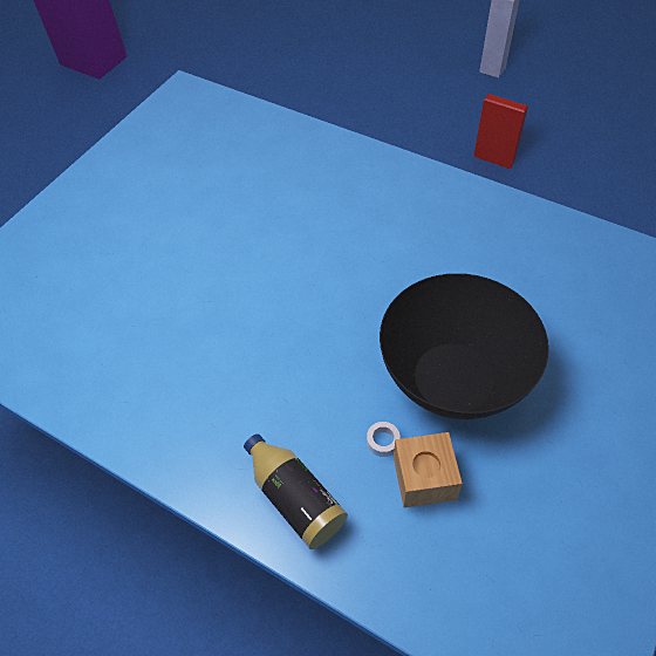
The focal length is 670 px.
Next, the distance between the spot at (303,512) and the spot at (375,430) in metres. about 0.180 m
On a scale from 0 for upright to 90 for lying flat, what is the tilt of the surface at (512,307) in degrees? about 18 deg
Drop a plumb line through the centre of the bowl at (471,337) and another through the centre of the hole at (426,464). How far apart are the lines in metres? about 0.185 m
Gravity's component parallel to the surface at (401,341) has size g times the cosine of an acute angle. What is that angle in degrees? about 31 deg
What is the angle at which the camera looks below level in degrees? about 56 deg
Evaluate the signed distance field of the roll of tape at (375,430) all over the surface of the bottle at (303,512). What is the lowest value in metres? about 0.098 m
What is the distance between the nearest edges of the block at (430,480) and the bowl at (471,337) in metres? about 0.020 m
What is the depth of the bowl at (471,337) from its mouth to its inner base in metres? about 0.111 m
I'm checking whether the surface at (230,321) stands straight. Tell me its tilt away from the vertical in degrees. about 90 deg
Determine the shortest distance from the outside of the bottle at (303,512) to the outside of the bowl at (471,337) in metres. about 0.173 m
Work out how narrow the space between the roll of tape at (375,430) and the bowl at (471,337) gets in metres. about 0.049 m
